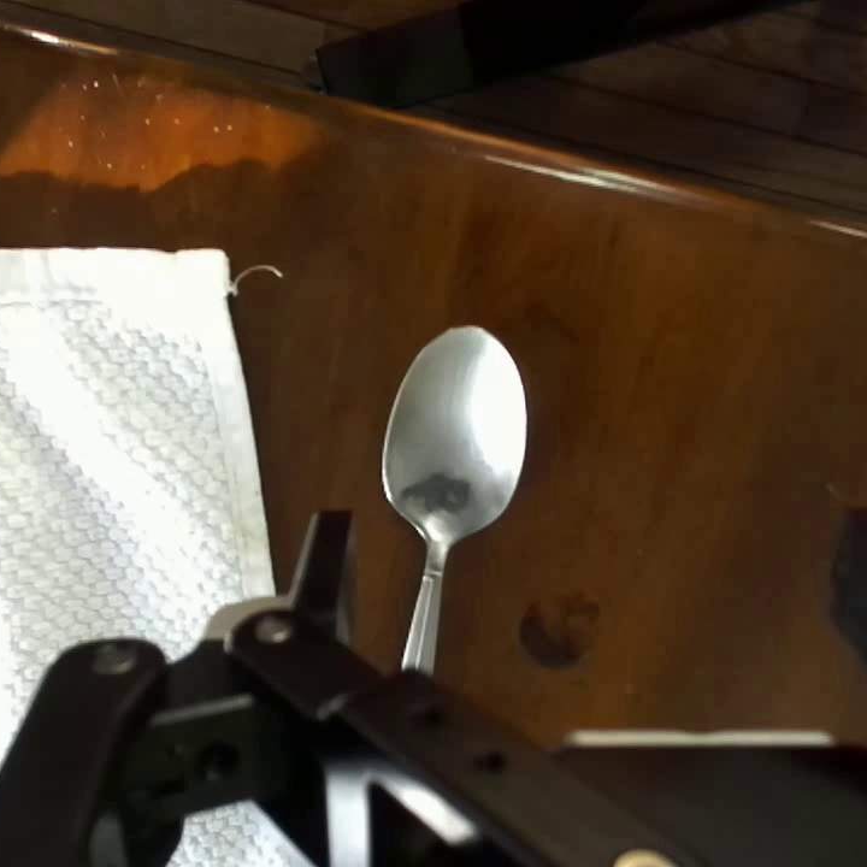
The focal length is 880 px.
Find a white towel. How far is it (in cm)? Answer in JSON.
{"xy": [113, 482], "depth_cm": 22.1}
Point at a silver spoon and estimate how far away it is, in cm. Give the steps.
Location: (455, 434)
Edges: (383, 486), (503, 510)
Span in pixels = sqrt((503 - 383)^2 + (510 - 486)^2) = 122 px
Actual span ≈ 3.1 cm
Distance from the camera = focal length * actual span / span in pixels = 880 * 3.1 / 122 = 22.4 cm
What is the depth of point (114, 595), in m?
0.231
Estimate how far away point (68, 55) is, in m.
0.205
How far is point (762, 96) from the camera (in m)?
0.953
